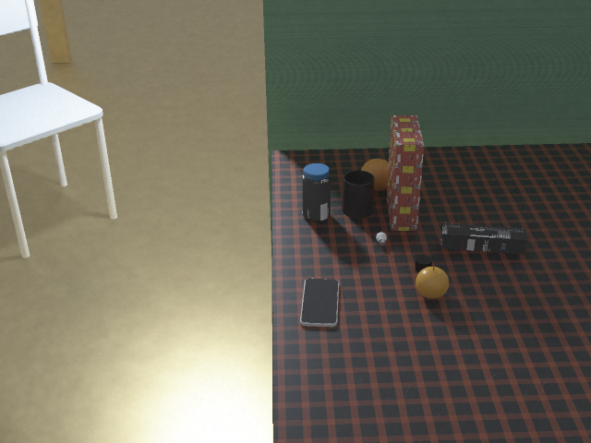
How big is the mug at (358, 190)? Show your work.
Physical size ≈ 11.6 cm
Edges: (358, 170), (358, 218)
Size in the image = 218 - 170 = 48 px
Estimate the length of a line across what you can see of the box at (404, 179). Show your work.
Physical size ≈ 26.0 cm
Edges: (401, 229), (408, 115)
Size in the image = √((408 - 401)² + (229 - 115)²) = 114 px
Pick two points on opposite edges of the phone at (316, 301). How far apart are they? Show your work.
Physical size ≈ 6.9 cm
Edges: (302, 301), (337, 303)
Size in the image = √((337 - 302)² + (303 - 301)²) = 35 px
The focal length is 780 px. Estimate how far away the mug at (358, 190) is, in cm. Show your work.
Depth = focal length × physical size / size in the image = 780 × 11.6 / 48 = 188.5 cm
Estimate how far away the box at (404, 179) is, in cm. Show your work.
Depth = focal length × physical size / size in the image = 780 × 26.0 / 114 = 177.9 cm
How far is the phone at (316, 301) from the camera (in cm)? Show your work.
Depth = focal length × physical size / size in the image = 780 × 6.9 / 35 = 153.8 cm
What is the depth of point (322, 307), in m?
1.52
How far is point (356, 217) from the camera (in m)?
1.82
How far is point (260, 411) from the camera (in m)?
2.18
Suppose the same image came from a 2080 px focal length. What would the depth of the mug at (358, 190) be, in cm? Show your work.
Depth = focal length × physical size / size in the image = 2080 × 11.6 / 48 = 502.7 cm
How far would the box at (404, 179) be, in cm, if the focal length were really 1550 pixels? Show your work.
Depth = focal length × physical size / size in the image = 1550 × 26.0 / 114 = 353.5 cm
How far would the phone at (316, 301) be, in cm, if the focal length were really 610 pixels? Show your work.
Depth = focal length × physical size / size in the image = 610 × 6.9 / 35 = 120.3 cm
